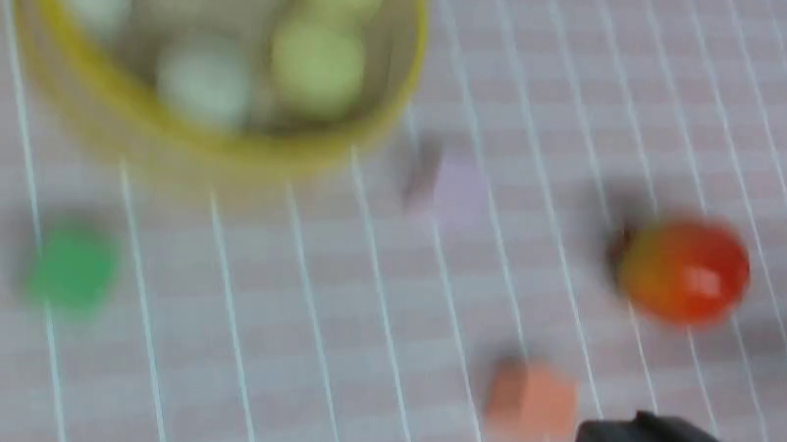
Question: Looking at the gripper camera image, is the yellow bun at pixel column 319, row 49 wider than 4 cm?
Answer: yes

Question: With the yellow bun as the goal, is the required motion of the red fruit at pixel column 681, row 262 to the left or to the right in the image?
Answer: left

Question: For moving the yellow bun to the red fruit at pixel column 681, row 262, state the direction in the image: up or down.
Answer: down

